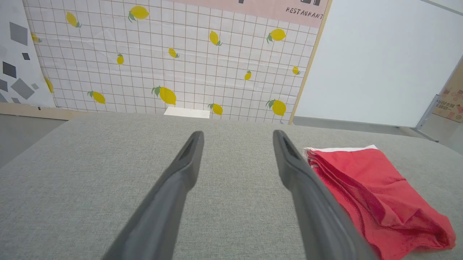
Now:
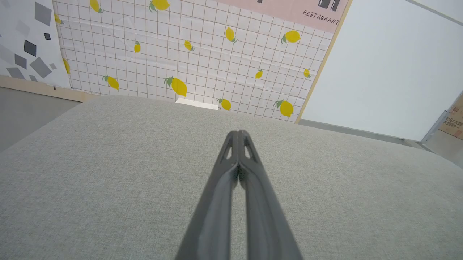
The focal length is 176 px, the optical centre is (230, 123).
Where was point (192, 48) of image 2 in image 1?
[177, 55]
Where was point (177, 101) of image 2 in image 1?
[166, 111]
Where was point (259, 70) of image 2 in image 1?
[248, 71]
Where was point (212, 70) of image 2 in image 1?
[200, 76]
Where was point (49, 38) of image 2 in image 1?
[28, 58]
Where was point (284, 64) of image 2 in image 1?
[272, 63]
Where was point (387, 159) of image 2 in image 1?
[385, 154]
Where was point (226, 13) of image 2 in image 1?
[208, 16]
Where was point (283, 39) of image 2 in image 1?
[269, 38]
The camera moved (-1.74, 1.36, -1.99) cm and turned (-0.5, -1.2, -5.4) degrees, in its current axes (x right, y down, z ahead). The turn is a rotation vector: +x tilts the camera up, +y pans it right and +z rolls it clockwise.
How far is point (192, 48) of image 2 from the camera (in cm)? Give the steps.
Same point in image 1: (177, 55)
Lens distortion: small
Corrected for the turn = (177, 55) rotated by (0.5, 1.2, 5.4) degrees = (187, 49)
Shift in x = 187 - 192 = -5 px, too small to triangulate
Depth by eye ≈ 82.0 cm
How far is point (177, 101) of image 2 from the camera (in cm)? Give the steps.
Same point in image 1: (166, 111)
Lens distortion: small
Corrected for the turn = (166, 111) rotated by (0.5, 1.2, 5.4) degrees = (172, 104)
Shift in x = 172 - 177 = -5 px, too small to triangulate
Depth by eye ≈ 92.7 cm
